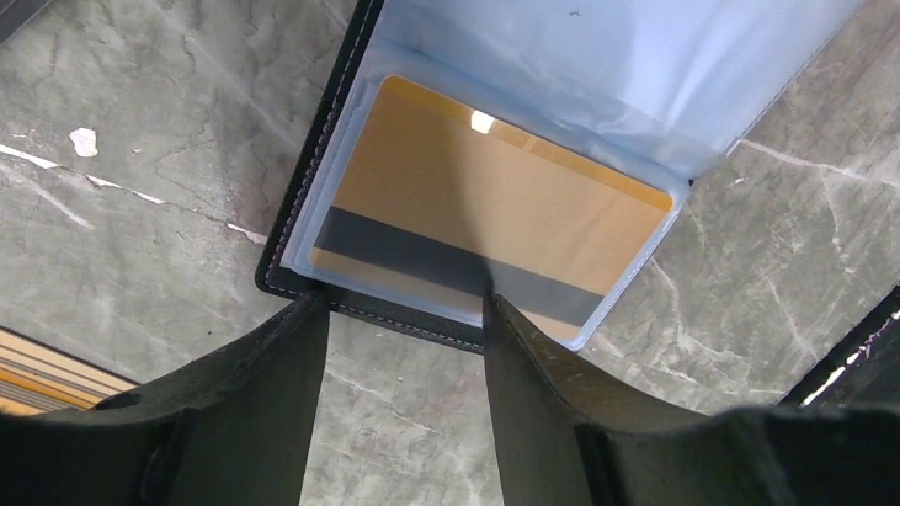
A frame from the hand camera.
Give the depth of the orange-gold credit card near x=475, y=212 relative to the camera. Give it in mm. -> 136 millimetres
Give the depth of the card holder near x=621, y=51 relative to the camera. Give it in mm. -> 121 millimetres
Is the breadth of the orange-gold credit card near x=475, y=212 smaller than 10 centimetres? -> Yes
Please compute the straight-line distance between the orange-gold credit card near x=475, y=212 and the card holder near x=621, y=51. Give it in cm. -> 5.1 centimetres
